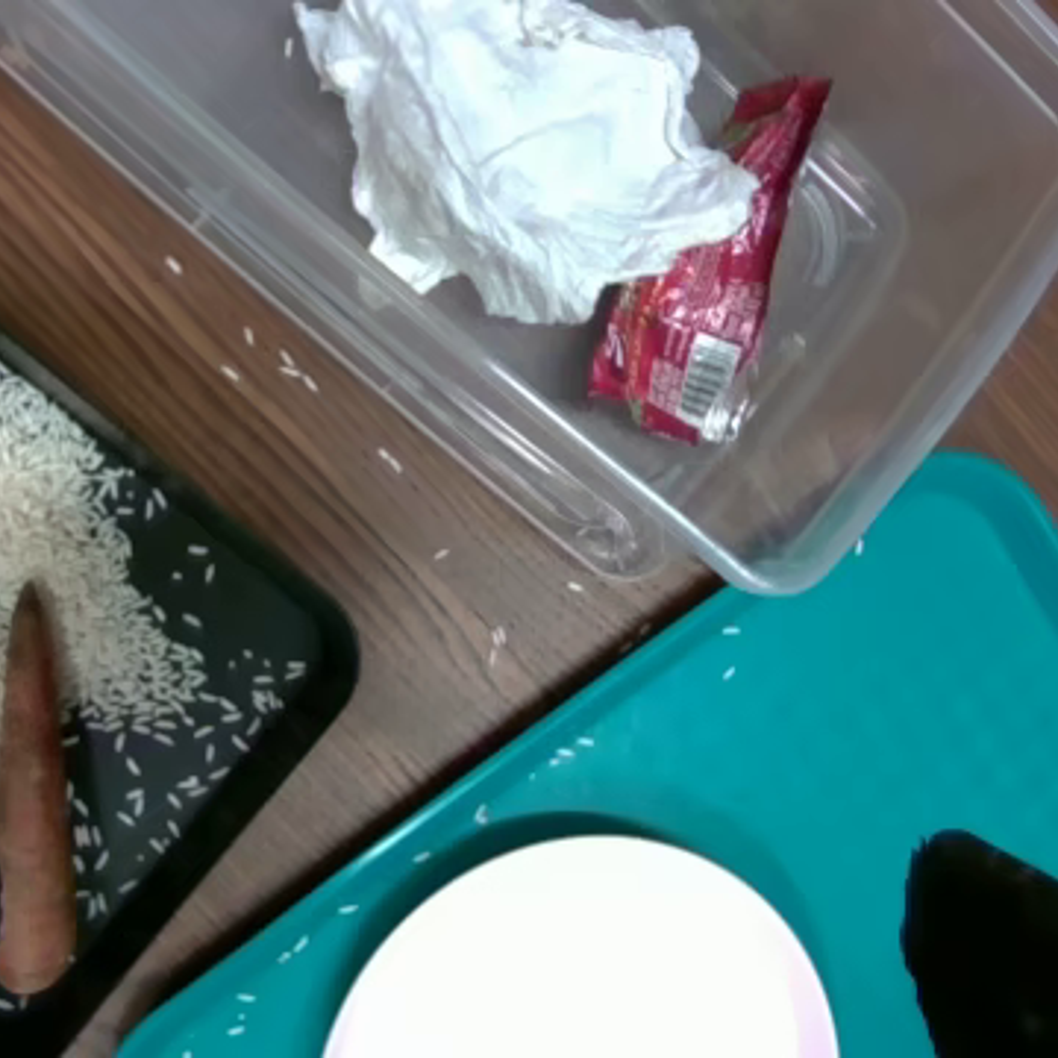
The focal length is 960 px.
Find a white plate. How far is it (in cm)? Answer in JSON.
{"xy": [601, 950], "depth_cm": 33.9}
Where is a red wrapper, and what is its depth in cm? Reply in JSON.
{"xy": [677, 348], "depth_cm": 33.4}
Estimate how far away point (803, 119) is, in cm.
32.1
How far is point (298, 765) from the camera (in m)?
0.329
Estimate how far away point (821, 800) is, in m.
0.364
